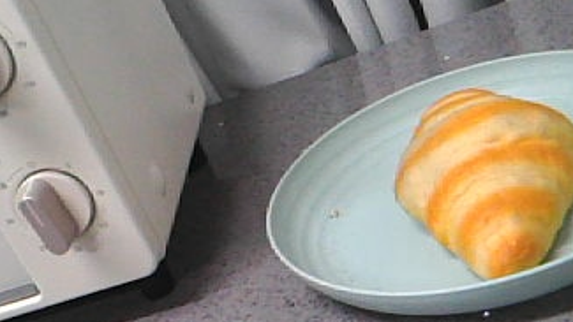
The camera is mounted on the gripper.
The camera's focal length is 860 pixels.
### Between the bread seen at (492,164) and the pale blue-green oval plate seen at (341,229), which is further from where the shot was taken?
When the pale blue-green oval plate seen at (341,229) and the bread seen at (492,164) are compared by camera distance, the farther is the pale blue-green oval plate.

### How much jaw opening does the bread seen at (492,164) require?
The breadth of the bread seen at (492,164) is about 7.7 cm.

